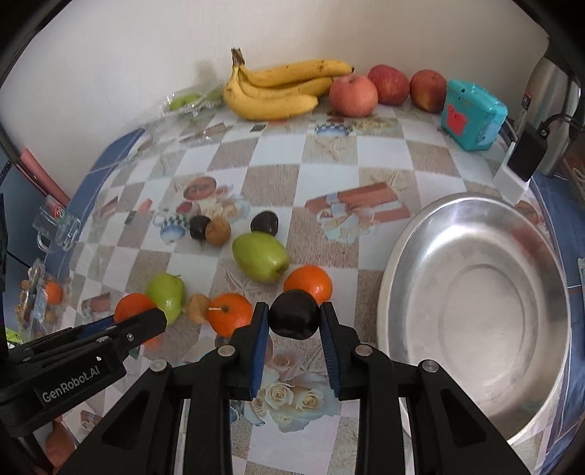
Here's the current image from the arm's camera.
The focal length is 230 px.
distance from the metal basin @ (475,311) to the dark plum @ (294,318) is roughly 164mm
The range from the camera to point (137,295) is 134mm.
The dark plum @ (294,318) has a depth from the camera of 114mm.
Measured from the camera, point (380,249) is 188mm away.
For the metal bowl @ (475,292) versus point (377,196), the deeper object is point (377,196).
Along the camera's viewing axis, point (458,317) is 146mm out.
